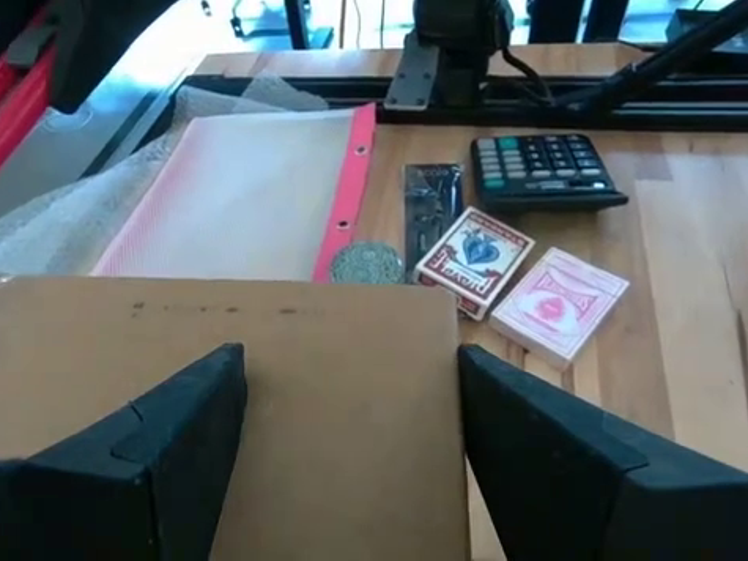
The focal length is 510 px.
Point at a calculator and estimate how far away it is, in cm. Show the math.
Location: (537, 172)
Endpoints: (475, 174), (607, 171)
Size in the image = sqrt((607 - 475)^2 + (174 - 171)^2) = 132 px
Real size ≈ 11.9 cm
Distance from the camera = focal length * real size / size in the image = 510 * 11.9 / 132 = 46.0 cm
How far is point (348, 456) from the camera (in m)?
0.097
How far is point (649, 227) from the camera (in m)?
0.452
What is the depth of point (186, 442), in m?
0.070
